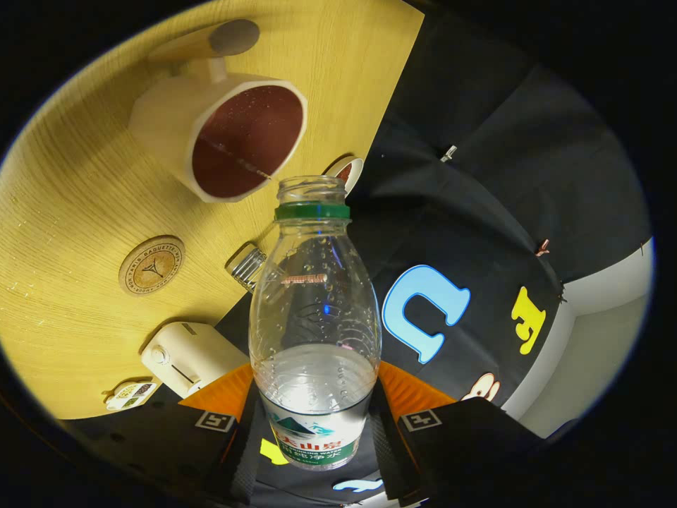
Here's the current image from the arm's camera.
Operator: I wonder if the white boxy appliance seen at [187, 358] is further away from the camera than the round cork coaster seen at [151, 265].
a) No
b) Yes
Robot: b)
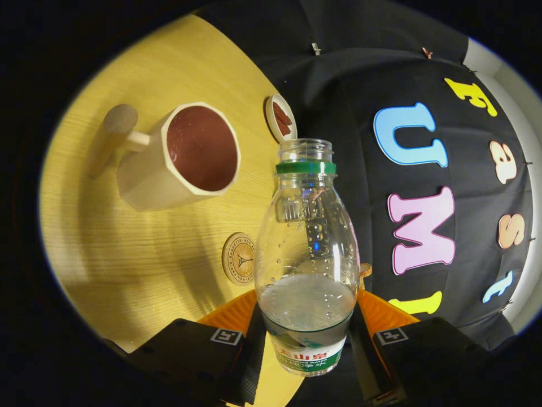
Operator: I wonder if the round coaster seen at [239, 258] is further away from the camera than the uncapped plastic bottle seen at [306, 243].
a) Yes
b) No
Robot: a)
